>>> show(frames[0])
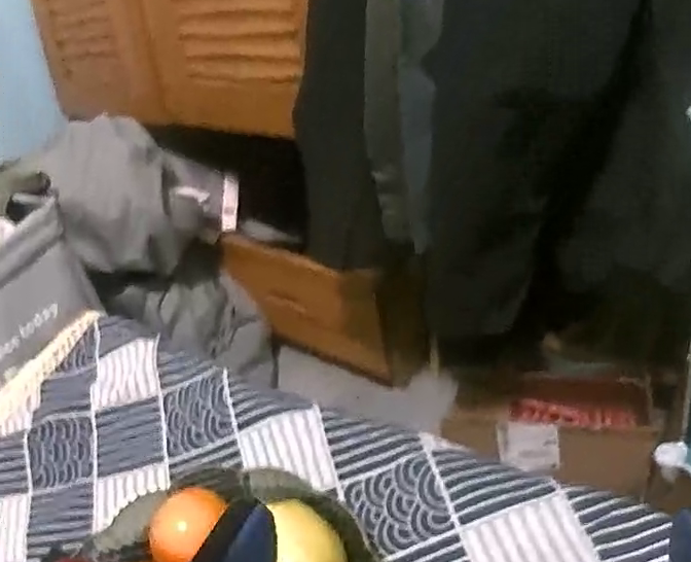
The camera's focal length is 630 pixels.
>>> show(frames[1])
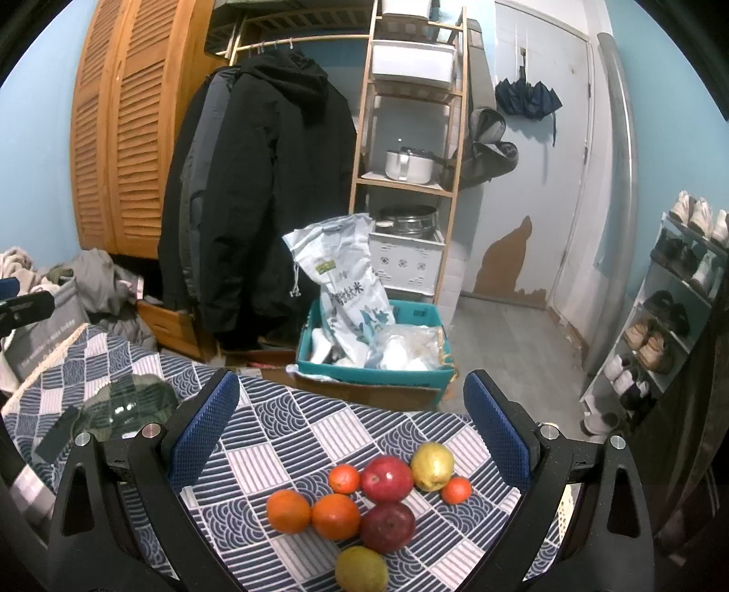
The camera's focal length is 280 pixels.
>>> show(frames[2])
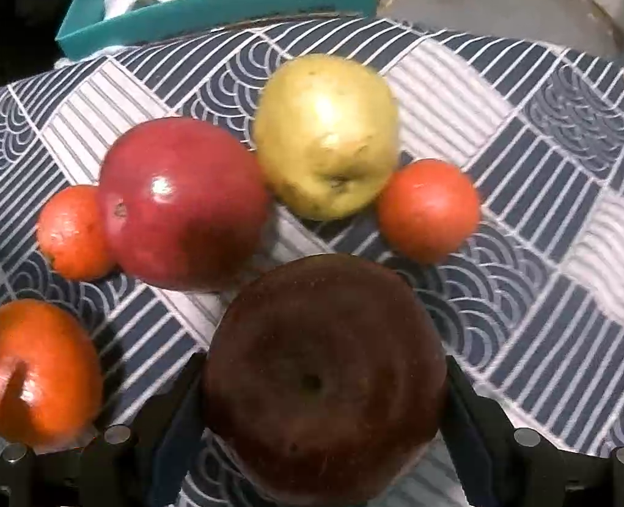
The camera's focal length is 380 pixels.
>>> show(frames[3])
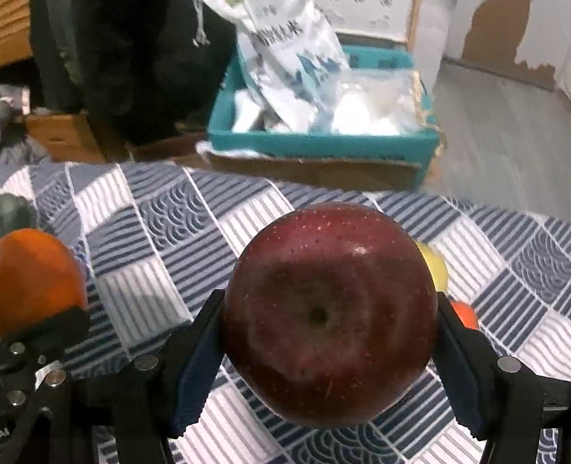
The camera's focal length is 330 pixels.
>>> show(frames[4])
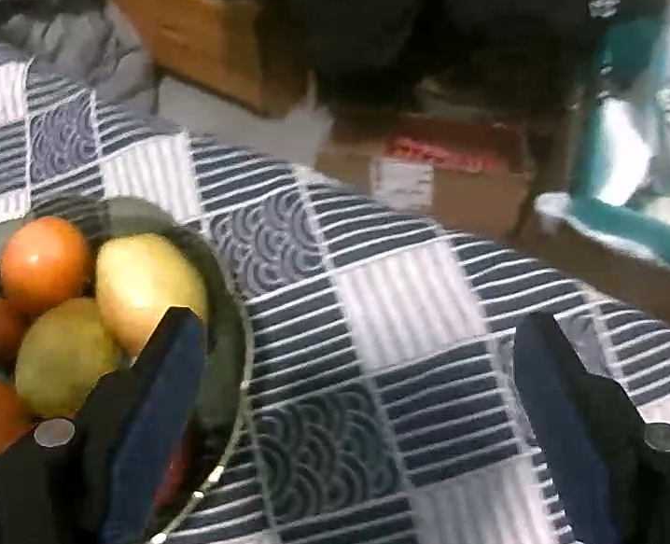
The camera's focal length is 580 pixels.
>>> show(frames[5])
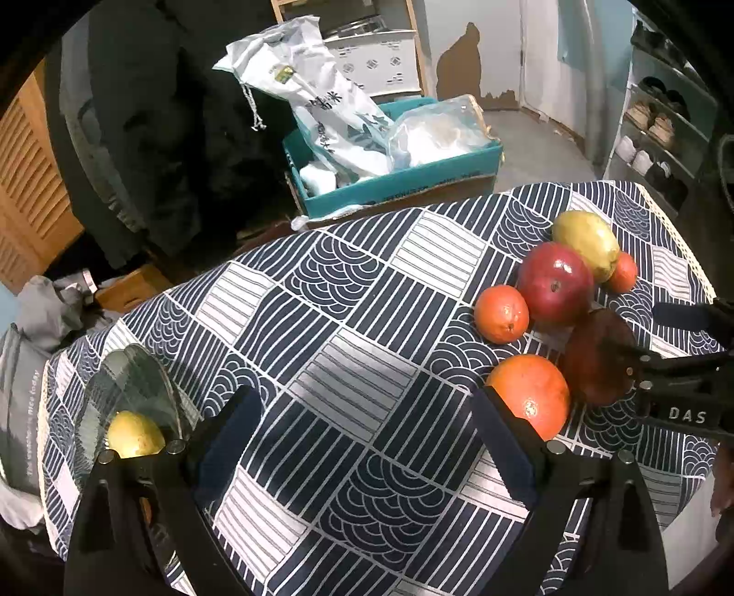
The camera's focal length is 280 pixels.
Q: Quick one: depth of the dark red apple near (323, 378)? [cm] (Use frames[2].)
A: The dark red apple near (323, 378) sits about 8.2 centimeters away.
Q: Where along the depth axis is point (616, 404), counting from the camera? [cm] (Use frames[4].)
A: Approximately 8.4 centimeters.
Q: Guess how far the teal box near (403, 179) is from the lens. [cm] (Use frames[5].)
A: Estimated at 37.9 centimeters.
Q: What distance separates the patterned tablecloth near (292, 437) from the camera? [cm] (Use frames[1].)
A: I'd say 40.1 centimeters.
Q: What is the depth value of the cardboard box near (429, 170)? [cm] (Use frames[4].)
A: Depth: 69.2 centimeters.
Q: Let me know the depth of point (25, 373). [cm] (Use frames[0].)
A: That's 62.2 centimeters.
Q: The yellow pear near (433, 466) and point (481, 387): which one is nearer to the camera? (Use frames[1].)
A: Point (481, 387).
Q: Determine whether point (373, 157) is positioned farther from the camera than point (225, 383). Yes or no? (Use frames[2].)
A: yes
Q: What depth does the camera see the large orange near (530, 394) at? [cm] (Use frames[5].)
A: Roughly 14.4 centimeters.
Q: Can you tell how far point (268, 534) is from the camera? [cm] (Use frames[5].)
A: I'd estimate 14.1 centimeters.
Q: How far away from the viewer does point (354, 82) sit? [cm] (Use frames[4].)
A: 80.6 centimeters.
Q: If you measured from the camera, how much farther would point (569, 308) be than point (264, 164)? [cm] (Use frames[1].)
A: Just about 81.3 centimeters.
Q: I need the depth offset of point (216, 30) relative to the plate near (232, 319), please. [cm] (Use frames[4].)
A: 48.2 centimeters more distance.
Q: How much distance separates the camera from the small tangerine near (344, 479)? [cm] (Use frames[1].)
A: I'd estimate 31.7 centimeters.
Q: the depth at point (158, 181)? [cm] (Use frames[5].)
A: Roughly 33.8 centimeters.
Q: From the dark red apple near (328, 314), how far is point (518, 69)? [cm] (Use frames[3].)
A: About 178.4 centimeters.
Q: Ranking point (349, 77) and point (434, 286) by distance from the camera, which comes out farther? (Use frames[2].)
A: point (434, 286)
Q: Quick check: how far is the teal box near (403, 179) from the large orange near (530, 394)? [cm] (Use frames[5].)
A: About 34.0 centimeters apart.
